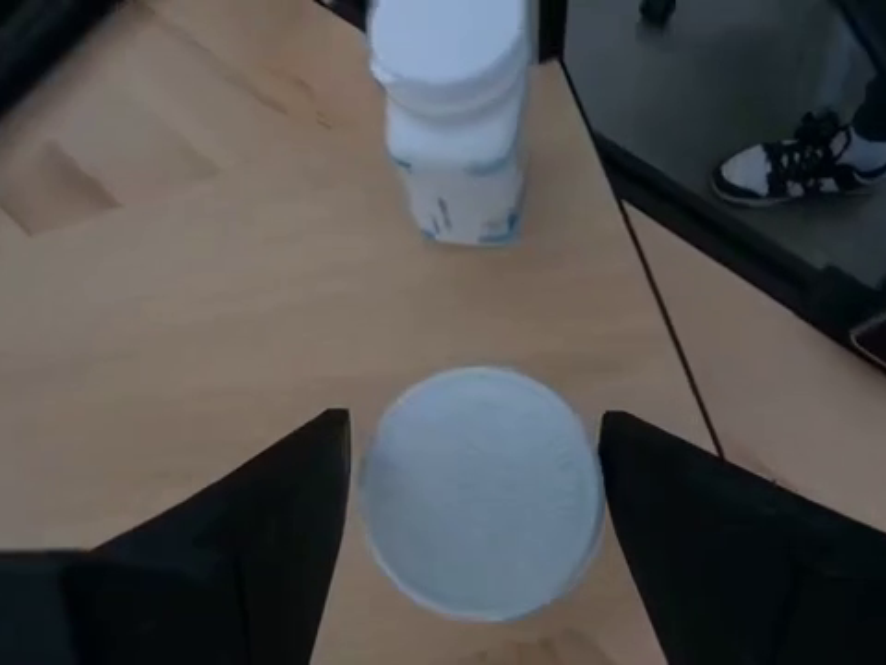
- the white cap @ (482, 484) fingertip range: 14 mm
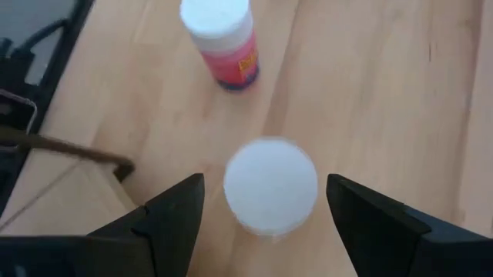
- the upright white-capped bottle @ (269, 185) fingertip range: 10 mm
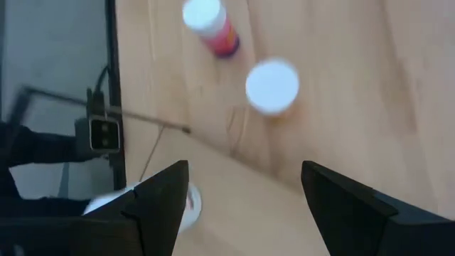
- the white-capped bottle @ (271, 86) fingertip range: 106 mm
